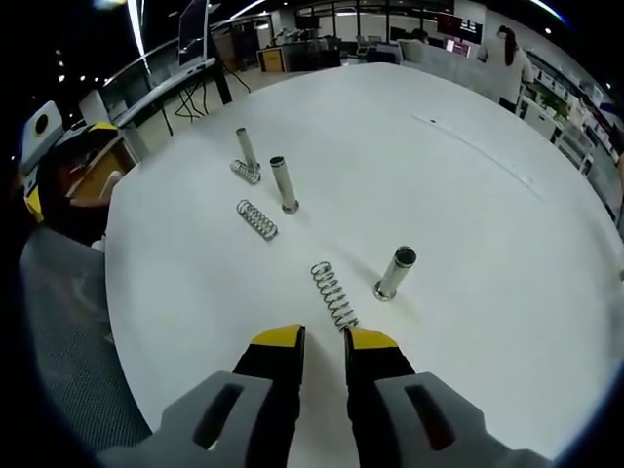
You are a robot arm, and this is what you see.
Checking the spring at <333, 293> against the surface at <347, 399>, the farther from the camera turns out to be the spring at <333, 293>.
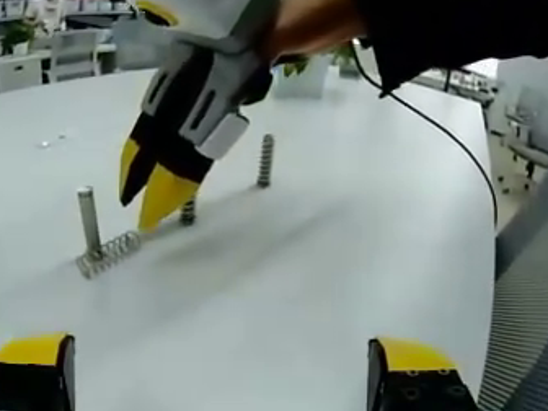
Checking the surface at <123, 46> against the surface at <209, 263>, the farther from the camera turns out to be the surface at <123, 46>.
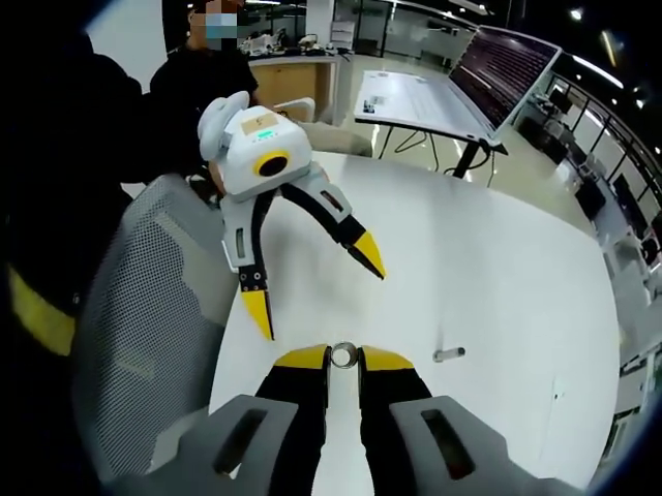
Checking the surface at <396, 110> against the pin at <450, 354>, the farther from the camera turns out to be the surface at <396, 110>.
